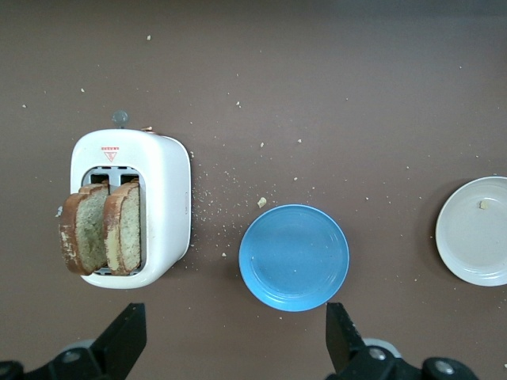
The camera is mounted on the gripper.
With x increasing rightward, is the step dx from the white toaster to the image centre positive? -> yes
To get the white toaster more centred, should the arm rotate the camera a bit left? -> yes
